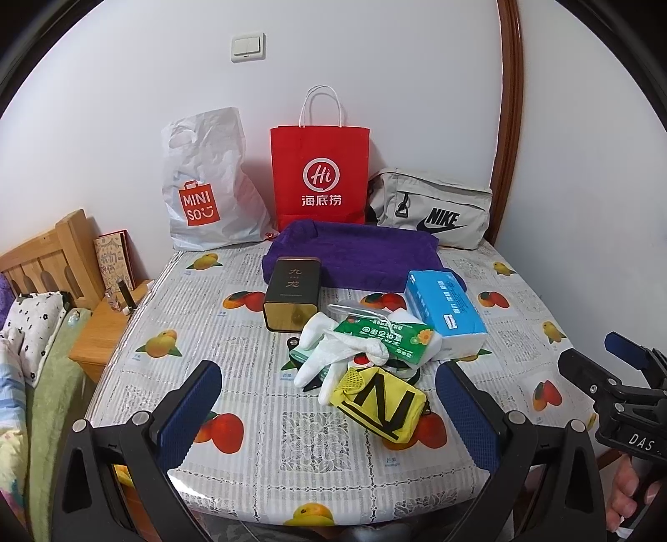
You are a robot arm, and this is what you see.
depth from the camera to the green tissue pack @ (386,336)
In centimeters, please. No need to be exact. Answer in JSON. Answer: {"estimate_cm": 31}
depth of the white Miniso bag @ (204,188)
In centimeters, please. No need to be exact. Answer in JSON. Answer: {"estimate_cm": 45}
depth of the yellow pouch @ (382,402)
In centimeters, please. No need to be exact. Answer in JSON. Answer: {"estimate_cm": 27}
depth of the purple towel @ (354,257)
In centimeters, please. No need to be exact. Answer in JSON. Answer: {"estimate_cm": 56}
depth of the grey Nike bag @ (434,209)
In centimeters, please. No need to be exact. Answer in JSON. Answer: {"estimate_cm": 58}
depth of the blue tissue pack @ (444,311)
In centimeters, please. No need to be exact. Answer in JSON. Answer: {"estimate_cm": 35}
